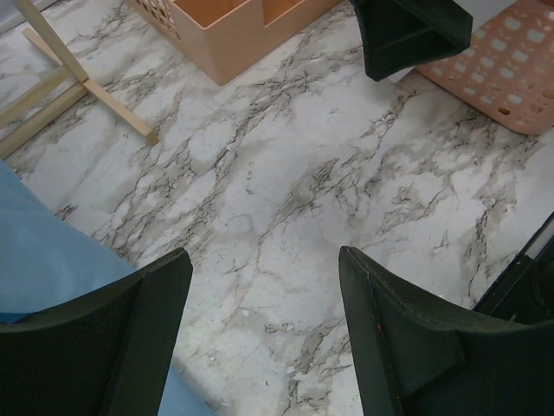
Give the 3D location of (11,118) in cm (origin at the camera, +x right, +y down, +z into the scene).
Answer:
(-31.6, -11.1, 39.4)

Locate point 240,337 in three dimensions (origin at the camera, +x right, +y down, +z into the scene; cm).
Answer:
(-3.9, 12.1, 32.9)

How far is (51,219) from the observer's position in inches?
11.26

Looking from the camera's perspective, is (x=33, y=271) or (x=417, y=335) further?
(x=33, y=271)

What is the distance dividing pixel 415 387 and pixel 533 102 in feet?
1.287

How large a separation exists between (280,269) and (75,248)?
0.619 ft

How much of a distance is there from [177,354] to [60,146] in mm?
298

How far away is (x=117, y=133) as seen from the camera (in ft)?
1.391

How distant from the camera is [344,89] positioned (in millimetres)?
432

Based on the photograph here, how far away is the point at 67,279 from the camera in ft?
0.859

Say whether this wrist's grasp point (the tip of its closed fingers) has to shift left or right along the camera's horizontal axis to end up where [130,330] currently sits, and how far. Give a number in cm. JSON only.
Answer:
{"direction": "left", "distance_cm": 3.2}

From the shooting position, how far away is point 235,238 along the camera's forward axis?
0.366 meters

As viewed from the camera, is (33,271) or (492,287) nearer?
(33,271)

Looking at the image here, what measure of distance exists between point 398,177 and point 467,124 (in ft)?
0.377

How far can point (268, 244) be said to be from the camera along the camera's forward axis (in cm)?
36.2

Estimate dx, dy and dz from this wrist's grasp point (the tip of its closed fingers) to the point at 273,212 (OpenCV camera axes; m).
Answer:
(0.000, -0.018, 0.226)

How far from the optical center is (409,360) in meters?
0.072

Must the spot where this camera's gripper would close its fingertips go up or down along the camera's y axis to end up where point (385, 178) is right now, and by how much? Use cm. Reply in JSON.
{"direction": "up", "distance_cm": 5.7}

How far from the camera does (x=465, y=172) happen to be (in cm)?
38.2

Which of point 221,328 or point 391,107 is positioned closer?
point 221,328

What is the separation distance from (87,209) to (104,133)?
0.104 meters

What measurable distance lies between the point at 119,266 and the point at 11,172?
136 millimetres

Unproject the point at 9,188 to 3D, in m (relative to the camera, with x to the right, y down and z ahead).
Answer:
(-0.238, -0.021, 0.294)

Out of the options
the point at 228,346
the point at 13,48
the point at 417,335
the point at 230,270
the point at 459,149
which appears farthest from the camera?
the point at 13,48

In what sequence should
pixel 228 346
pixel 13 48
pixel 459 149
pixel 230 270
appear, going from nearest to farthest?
pixel 228 346, pixel 230 270, pixel 459 149, pixel 13 48

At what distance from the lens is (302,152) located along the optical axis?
40.1 centimetres

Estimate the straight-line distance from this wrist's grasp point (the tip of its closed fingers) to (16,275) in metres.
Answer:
0.190
